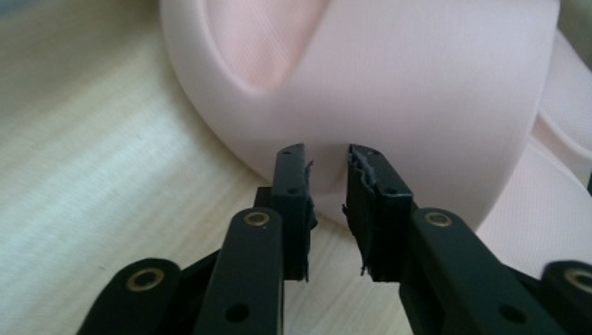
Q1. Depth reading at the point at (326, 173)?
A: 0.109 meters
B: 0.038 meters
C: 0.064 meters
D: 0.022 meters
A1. A: 0.109 meters

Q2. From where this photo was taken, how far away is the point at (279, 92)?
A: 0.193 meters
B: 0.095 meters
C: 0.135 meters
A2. B: 0.095 meters

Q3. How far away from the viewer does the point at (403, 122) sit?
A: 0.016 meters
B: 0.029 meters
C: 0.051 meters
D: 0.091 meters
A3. D: 0.091 meters

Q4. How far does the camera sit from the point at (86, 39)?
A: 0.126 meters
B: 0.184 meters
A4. A: 0.126 meters

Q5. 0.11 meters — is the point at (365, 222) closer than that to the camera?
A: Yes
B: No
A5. A: Yes

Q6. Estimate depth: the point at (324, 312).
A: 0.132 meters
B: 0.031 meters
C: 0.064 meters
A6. A: 0.132 meters

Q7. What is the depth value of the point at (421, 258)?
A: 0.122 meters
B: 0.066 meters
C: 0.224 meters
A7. B: 0.066 meters

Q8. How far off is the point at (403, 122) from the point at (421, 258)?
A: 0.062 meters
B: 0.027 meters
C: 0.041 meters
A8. C: 0.041 meters

